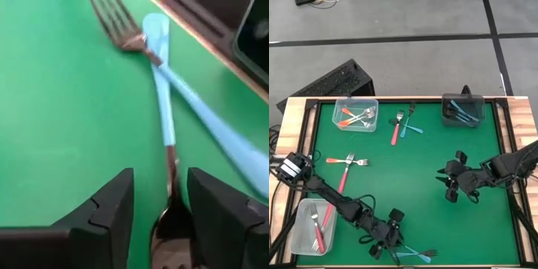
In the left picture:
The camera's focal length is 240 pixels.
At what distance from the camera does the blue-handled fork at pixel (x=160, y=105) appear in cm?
12.4
